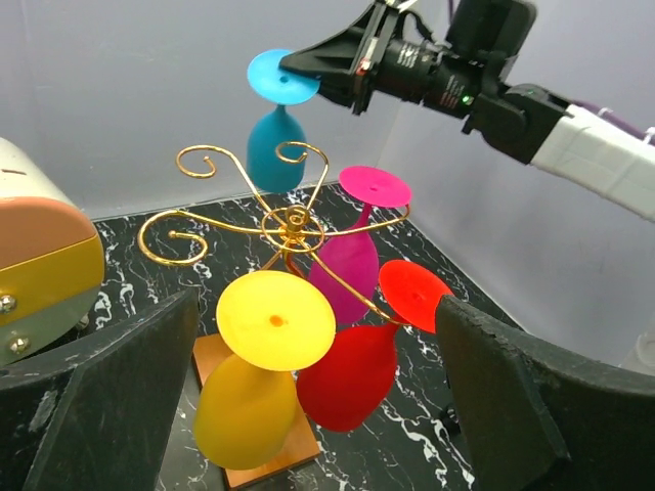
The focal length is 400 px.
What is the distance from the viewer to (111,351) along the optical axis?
0.291 ft

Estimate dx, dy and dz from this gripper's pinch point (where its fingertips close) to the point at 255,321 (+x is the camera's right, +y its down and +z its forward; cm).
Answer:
(-3.8, 2.6, 9.8)

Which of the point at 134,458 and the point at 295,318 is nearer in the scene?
the point at 134,458

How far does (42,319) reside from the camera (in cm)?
48.3

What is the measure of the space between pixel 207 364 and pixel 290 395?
28.1cm

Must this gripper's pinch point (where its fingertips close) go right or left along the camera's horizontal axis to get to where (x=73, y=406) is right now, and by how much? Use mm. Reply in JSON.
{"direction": "left", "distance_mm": 45}

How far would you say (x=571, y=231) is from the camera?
748 millimetres

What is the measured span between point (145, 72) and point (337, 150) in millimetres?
500

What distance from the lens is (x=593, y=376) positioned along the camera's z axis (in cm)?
7.2

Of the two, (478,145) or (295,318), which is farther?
(478,145)

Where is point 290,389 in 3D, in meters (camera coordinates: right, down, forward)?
(-0.024, 0.111, 0.317)

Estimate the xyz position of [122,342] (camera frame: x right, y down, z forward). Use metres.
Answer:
(-0.047, 0.022, 0.094)

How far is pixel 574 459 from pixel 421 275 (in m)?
0.274

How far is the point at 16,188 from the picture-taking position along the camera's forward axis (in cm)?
40.2

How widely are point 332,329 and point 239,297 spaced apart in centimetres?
6.2

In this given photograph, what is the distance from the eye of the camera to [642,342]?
0.304 metres

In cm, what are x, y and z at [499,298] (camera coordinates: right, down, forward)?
(39.5, 11.0, 87.7)

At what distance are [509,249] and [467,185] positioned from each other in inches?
6.71

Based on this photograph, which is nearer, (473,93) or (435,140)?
(473,93)

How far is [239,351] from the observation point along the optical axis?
0.227 meters

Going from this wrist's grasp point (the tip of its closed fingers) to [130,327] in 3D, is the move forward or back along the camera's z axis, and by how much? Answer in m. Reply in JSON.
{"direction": "back", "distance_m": 0.046}

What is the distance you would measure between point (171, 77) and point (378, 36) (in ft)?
1.382

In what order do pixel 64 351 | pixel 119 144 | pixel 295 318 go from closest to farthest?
pixel 64 351 → pixel 295 318 → pixel 119 144

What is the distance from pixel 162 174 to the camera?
2.586 feet

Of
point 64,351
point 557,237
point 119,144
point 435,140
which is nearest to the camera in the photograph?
point 64,351

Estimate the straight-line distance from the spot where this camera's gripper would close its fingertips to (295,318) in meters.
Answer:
0.110

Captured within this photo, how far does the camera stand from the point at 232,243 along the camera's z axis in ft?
2.574
